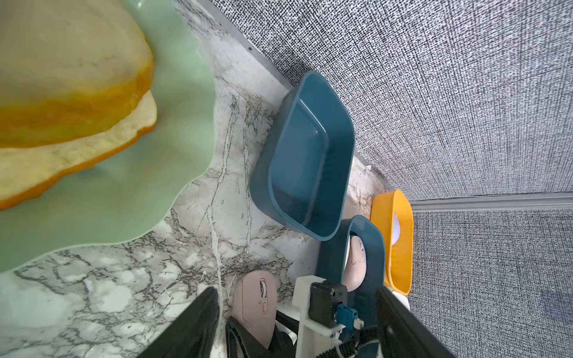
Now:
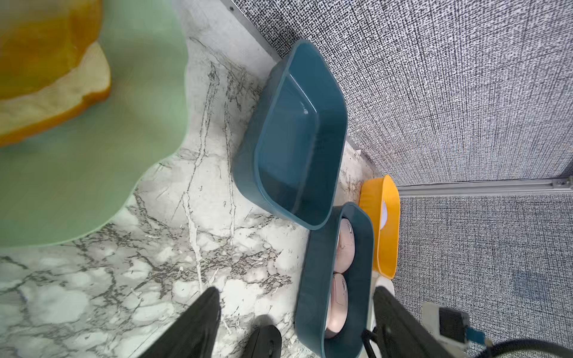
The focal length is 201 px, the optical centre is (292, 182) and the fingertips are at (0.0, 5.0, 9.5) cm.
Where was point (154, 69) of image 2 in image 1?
[190, 106]
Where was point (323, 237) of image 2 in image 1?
[333, 249]
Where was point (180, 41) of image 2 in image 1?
[211, 84]
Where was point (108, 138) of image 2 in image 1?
[153, 162]
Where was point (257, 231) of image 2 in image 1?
[271, 242]
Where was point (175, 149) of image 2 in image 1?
[205, 169]
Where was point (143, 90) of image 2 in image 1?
[181, 123]
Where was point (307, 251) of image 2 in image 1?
[318, 263]
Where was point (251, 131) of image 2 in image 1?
[266, 151]
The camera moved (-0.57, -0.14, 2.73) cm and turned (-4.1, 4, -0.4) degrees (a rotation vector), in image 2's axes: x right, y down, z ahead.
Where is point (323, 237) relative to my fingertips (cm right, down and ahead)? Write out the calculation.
In image 1: (333, 249)
Lens distortion: small
Corrected for the turn = (333, 249) rotated by (4.1, -4, 0.4) degrees = (317, 233)
Disparity in x = 317 - 323 = -6 px, too small to triangulate
Depth ≈ 32.9 cm
Right of the camera ≈ 5.1 cm
Down from the camera ≈ 8.4 cm
Offset = (right, down, depth) - fingertips = (5.1, 8.4, 32.9) - (0.0, 5.0, 9.5) = (5.1, 3.4, 23.4) cm
If I closed now, would that point be between the fingertips? no
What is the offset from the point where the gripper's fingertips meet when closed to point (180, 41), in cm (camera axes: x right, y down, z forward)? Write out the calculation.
In image 1: (211, 84)
Lens distortion: small
Corrected for the turn = (211, 84) rotated by (4.1, -4, 0.4) degrees = (191, 61)
Disparity in y = 61 - 41 = 20 px
Pixels from centre = 61 - 182 = -121 px
Depth = (focal length · move down - pixels from centre · move ahead) / disparity = (201 · (-0.14) - (-121) · 2.73) / 20 = (-28.14 - (-330.33)) / 20 = 302.19 / 20 = 15.1 cm
Right of the camera ≈ -8.4 cm
Down from the camera ≈ -9.9 cm
Offset = (right, down, depth) - fingertips = (-8.4, -9.9, 15.1) - (0.0, 5.0, 9.5) = (-8.4, -14.9, 5.6) cm
If I closed now, would that point be between the fingertips? no
